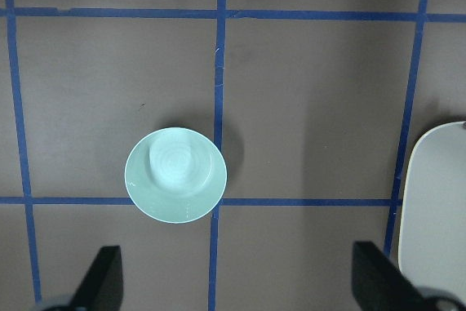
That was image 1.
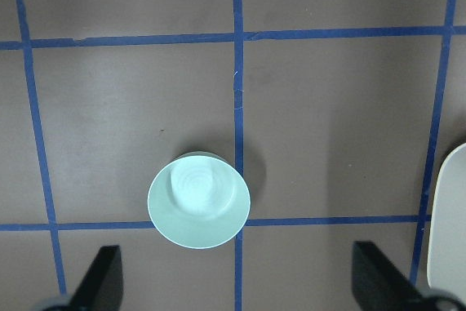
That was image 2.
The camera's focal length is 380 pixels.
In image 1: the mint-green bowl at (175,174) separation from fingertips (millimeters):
330
